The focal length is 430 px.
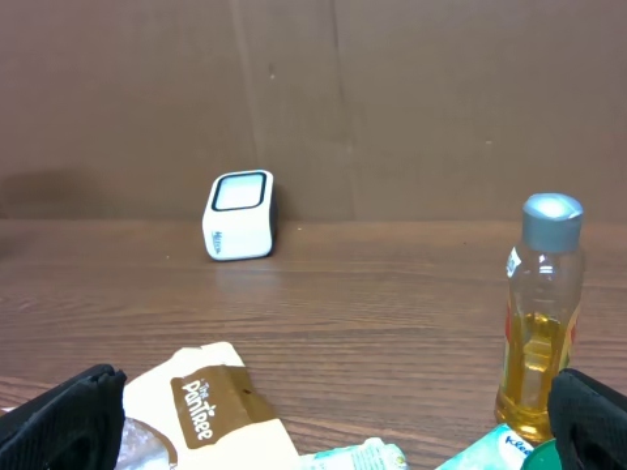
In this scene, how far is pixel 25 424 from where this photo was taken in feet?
0.222

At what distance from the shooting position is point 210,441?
29.7 cm

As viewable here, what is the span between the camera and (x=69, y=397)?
77 mm

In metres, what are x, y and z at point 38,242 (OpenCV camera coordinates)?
(-0.467, 0.012, 0.756)

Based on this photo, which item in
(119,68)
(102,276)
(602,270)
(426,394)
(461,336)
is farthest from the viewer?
(119,68)

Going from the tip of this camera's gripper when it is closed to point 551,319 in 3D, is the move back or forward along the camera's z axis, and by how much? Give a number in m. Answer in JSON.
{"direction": "forward", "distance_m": 0.143}

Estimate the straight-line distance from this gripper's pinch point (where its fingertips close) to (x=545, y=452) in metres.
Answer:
0.173

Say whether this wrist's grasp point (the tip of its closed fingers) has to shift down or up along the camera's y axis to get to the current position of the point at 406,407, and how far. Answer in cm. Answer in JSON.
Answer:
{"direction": "down", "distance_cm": 9.7}

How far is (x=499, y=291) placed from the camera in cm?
43.3

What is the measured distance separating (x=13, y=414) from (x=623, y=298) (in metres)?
0.476

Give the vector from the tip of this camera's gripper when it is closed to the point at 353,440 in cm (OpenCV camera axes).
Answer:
(2.1, 11.1, 20.3)

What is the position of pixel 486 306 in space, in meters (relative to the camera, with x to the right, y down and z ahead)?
(0.174, 0.072, 0.413)

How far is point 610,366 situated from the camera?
31.8 centimetres

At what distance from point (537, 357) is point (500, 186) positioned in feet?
1.202

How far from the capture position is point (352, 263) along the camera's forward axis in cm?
53.8

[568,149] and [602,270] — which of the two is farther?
[568,149]

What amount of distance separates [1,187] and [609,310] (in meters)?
1.070

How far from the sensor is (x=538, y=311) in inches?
9.39

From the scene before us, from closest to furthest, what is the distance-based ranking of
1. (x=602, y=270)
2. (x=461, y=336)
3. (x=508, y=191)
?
(x=461, y=336) → (x=602, y=270) → (x=508, y=191)

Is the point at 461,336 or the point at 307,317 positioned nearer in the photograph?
the point at 461,336

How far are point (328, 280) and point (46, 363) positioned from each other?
29.9 cm

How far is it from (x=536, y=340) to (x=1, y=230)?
3.066 feet

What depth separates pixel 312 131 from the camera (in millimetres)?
623

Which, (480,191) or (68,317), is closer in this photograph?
(68,317)

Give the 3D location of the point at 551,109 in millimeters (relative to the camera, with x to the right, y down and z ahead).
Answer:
(298, -158, 503)

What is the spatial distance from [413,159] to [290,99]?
197 mm

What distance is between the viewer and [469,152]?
560mm
